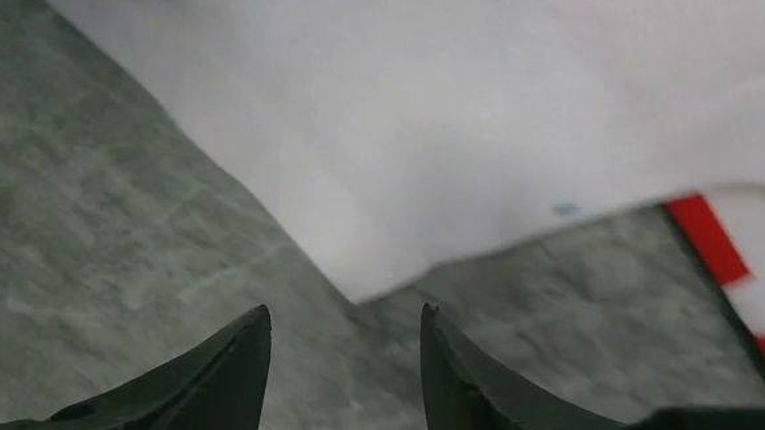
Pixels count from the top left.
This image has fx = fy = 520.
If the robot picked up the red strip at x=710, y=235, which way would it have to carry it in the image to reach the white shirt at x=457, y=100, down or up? up
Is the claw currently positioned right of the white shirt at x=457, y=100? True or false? false
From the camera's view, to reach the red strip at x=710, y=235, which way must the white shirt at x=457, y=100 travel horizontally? right
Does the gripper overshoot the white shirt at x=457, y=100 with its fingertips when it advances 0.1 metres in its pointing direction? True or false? true
